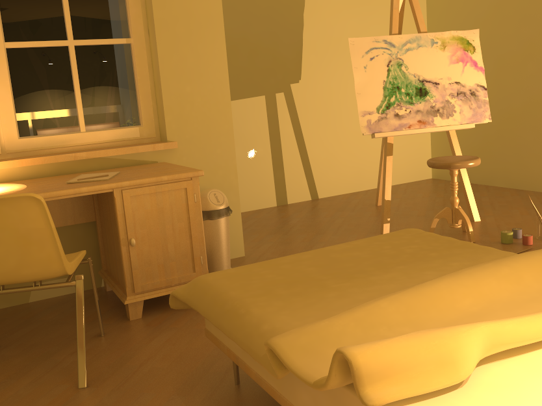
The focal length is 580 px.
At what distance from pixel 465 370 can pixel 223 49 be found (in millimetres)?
2868

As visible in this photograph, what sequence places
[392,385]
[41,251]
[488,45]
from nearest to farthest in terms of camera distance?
[392,385] → [41,251] → [488,45]

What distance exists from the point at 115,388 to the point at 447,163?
2536 mm

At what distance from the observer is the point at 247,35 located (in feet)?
17.3

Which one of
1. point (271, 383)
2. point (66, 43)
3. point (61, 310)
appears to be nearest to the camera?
point (271, 383)

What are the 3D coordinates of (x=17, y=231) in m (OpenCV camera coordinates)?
(-1.00, 0.11, 2.25)

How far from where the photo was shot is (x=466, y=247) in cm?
229

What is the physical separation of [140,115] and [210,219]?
83 centimetres

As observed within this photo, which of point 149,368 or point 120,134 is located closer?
point 149,368

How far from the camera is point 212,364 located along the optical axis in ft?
7.88

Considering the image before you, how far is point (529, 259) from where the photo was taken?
1886mm

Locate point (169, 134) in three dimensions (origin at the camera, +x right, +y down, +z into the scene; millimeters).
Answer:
(-638, -431, 3622)

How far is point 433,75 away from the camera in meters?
4.33

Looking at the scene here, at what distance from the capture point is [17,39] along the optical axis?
329 cm

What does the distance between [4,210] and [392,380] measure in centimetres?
164

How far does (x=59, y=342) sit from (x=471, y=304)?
195 centimetres

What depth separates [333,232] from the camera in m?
4.45

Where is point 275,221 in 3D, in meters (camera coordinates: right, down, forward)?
(0.04, 0.16, 4.99)

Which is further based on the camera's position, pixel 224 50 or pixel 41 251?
pixel 224 50

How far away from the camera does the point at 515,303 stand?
5.56 feet

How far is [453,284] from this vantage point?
5.64 ft

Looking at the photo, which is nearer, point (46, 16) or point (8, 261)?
point (8, 261)

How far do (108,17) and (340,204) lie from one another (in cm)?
283
